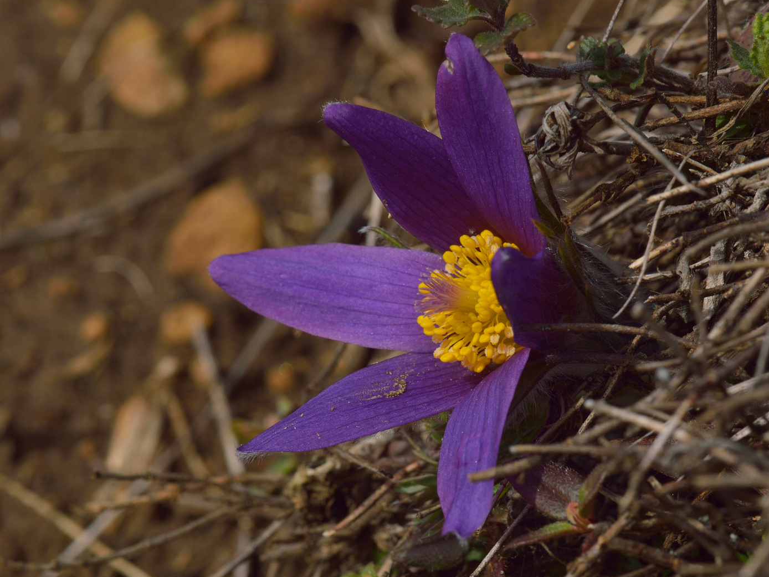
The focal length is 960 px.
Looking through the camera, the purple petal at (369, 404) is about 11.6 cm away.
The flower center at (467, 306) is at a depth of 11.8 cm.
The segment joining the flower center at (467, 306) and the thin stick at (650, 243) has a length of 2.4 cm.
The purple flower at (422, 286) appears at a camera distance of 12.1 cm.
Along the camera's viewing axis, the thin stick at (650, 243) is 11.1 cm out.
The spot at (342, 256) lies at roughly 12.6 cm from the camera.
